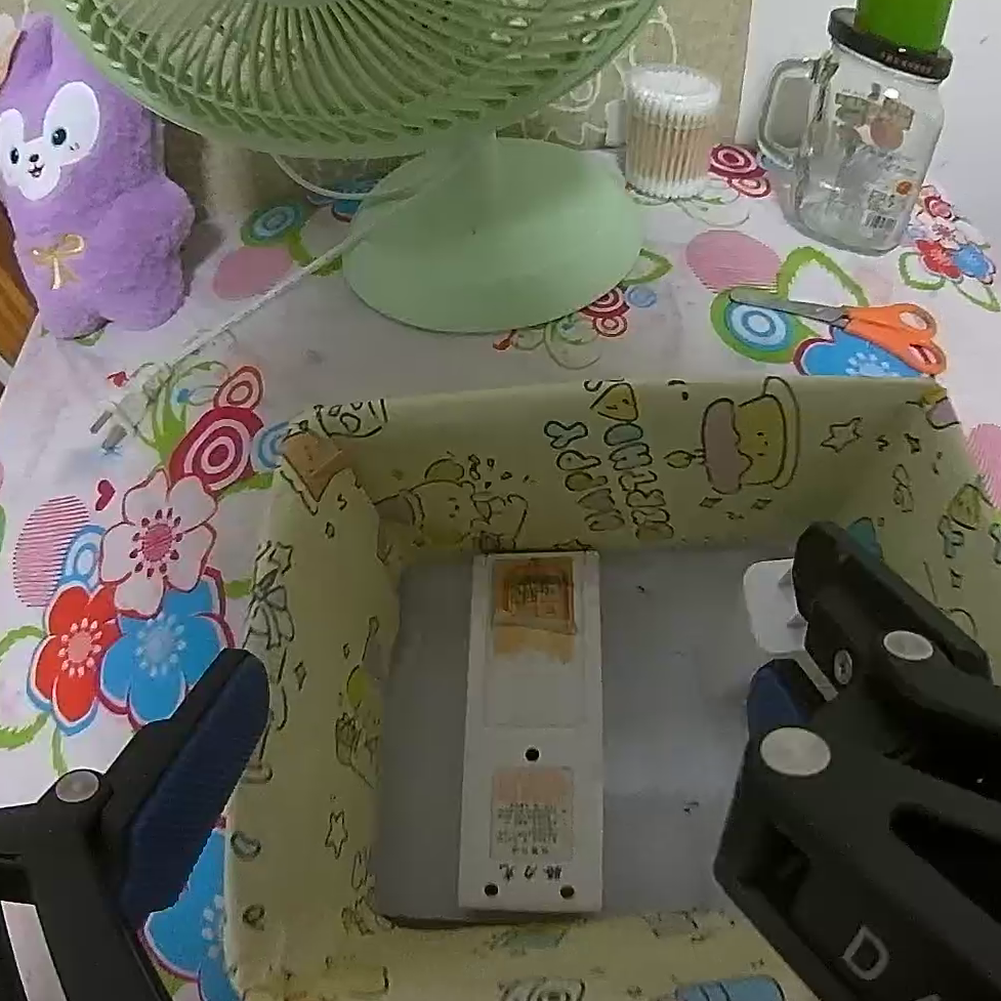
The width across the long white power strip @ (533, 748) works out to 1.7 inches.
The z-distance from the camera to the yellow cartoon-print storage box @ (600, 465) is 7.2 inches.
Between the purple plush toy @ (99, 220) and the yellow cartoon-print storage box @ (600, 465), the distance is 12.5 inches.
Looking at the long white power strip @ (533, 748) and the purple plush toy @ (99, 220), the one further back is the purple plush toy.
